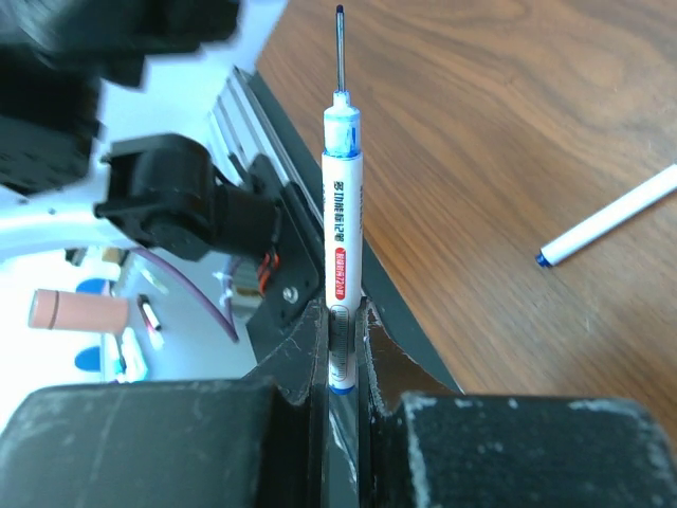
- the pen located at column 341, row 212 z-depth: 12 cm.
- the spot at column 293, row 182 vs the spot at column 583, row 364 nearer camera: The spot at column 583, row 364.
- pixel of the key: Not in the image.
